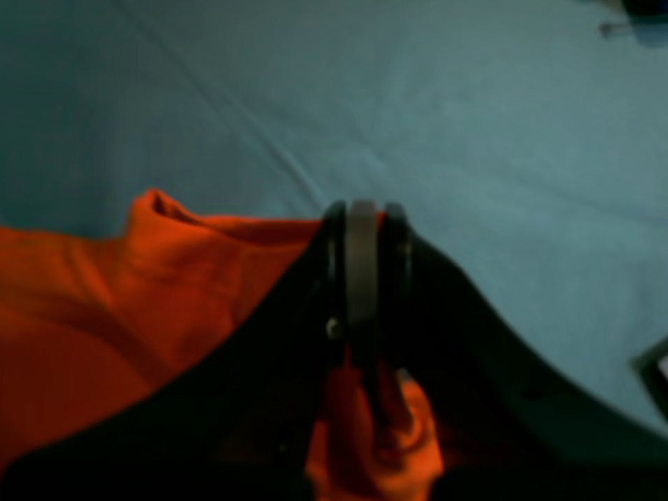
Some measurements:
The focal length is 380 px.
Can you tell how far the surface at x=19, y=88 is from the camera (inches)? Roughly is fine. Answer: 9 in.
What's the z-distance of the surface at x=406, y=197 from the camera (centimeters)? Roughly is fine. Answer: The depth is 22 cm.
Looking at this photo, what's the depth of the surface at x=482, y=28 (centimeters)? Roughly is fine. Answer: Around 23 cm.
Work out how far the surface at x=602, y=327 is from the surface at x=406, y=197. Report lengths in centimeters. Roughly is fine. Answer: Around 13 cm, point to point.
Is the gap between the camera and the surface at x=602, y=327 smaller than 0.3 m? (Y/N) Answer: Y
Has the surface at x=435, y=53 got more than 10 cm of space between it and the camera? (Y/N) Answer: Y
